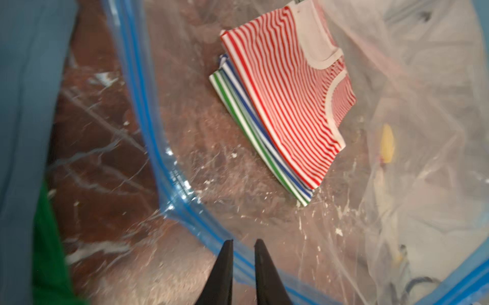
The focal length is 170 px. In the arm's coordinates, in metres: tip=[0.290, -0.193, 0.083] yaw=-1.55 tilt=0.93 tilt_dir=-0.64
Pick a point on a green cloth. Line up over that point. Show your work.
Green cloth: at (53, 291)
Going straight down, the gripper lands at: (191, 228)
Error right in the picture ≈ -0.079 m
Error up in the picture ≈ -0.020 m
Picture right, in the arm's axes = (cos(yaw), sin(yaw)) = (cos(-1.55), sin(-1.55)) = (0.021, -1.000)
Picture up, in the arm's axes = (-sin(yaw), cos(yaw)) = (1.000, 0.021)
Move = error right × picture right + error up × picture up = -0.079 × (0.021, -1.000) + (-0.020) × (1.000, 0.021) = (-0.022, 0.079) m
New position = tip + move = (0.290, -0.193) + (-0.022, 0.079) = (0.268, -0.114) m
Distance to move = √((-0.022)² + 0.079²) = 0.082 m
Lined up before moving (within 0.02 m)? 0.082 ≥ 0.02, so no
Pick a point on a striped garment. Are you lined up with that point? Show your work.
Striped garment: at (296, 80)
Going straight down, the gripper lands at: (191, 228)
Error right in the picture ≈ 0.123 m
Error up in the picture ≈ 0.167 m
Picture right, in the arm's axes = (cos(yaw), sin(yaw)) = (cos(-1.55), sin(-1.55)) = (0.021, -1.000)
Picture up, in the arm's axes = (-sin(yaw), cos(yaw)) = (1.000, 0.021)
Move = error right × picture right + error up × picture up = 0.123 × (0.021, -1.000) + 0.167 × (1.000, 0.021) = (0.170, -0.119) m
New position = tip + move = (0.290, -0.193) + (0.170, -0.119) = (0.460, -0.312) m
Distance to move = √(0.170² + (-0.119)²) = 0.208 m
Lined up (within 0.02 m)? 0.208 ≥ 0.02, so no
